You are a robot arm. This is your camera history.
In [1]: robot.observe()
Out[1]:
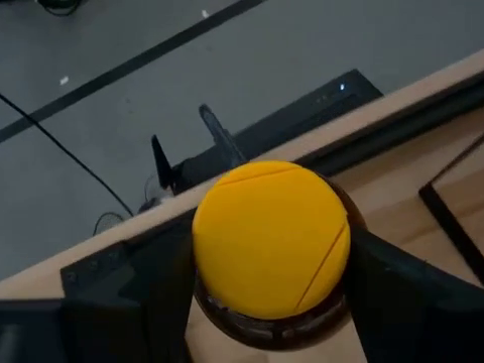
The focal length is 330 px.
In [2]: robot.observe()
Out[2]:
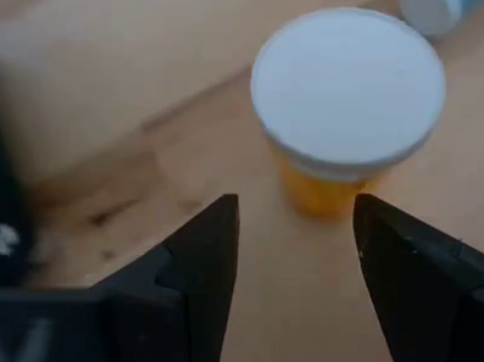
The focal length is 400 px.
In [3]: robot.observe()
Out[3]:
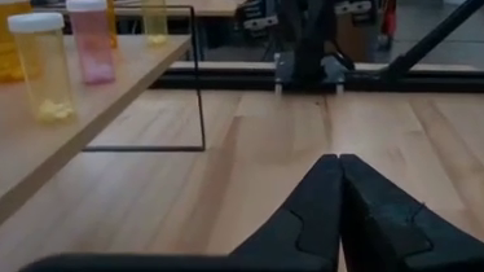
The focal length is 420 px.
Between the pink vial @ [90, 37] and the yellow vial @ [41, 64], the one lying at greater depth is the pink vial.
